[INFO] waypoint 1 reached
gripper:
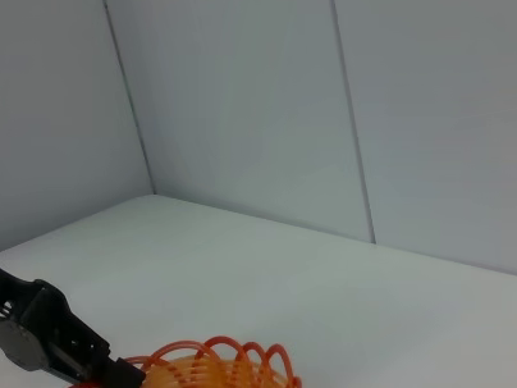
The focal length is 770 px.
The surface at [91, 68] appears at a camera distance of 0.861 m.
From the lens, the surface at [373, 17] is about 0.547 m away.
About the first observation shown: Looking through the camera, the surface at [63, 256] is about 0.770 m away.
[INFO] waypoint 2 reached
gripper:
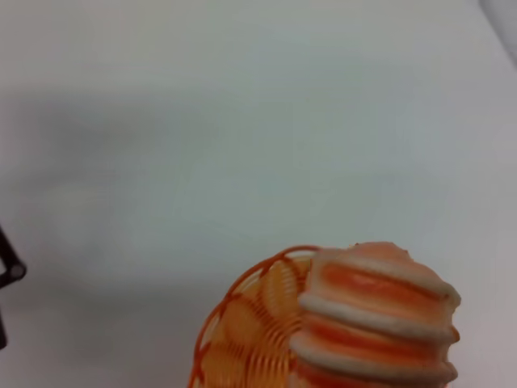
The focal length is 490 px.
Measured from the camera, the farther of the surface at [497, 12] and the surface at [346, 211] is the surface at [497, 12].
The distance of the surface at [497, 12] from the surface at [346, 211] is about 0.272 m.
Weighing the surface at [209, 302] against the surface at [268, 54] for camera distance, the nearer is the surface at [209, 302].
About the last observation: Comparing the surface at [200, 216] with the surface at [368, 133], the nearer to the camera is the surface at [200, 216].
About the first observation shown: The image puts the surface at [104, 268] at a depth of 0.715 m.
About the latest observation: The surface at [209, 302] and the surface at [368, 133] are 0.188 m apart.
